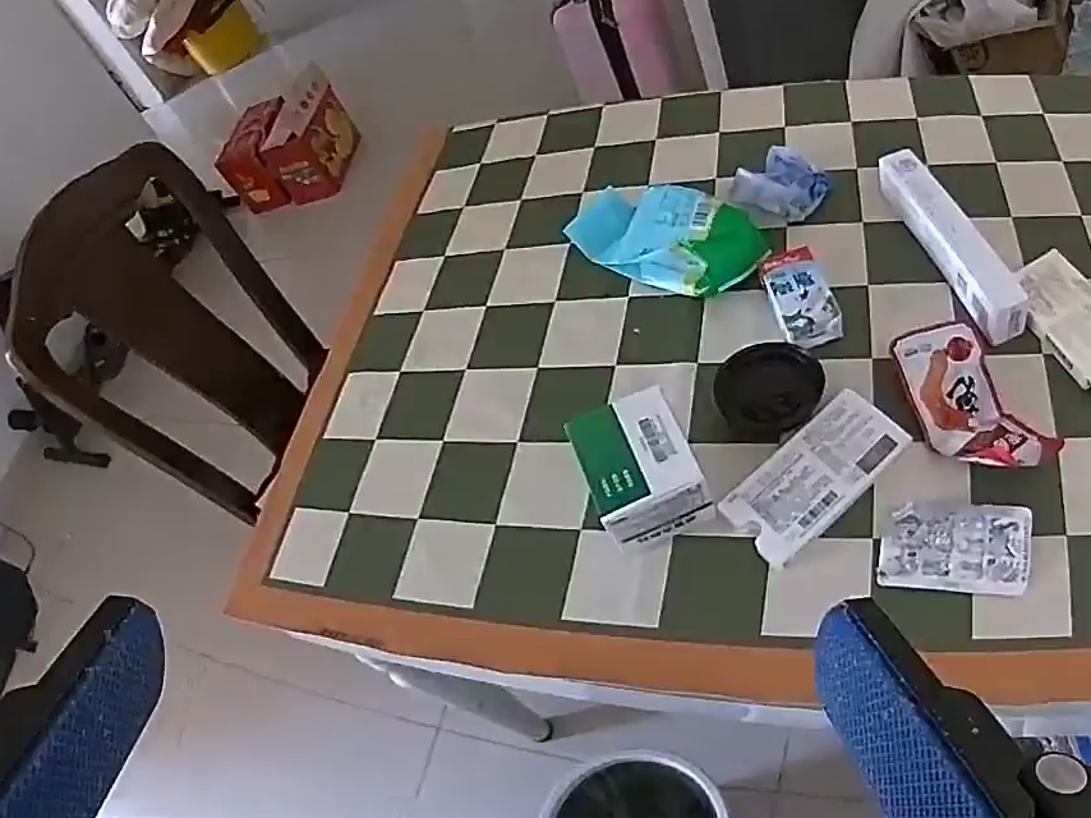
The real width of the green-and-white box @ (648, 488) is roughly 8 centimetres.
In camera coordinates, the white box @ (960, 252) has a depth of 57 centimetres.
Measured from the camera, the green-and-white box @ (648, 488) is 53 centimetres away.
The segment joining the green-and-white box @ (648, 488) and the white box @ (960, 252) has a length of 34 centimetres.
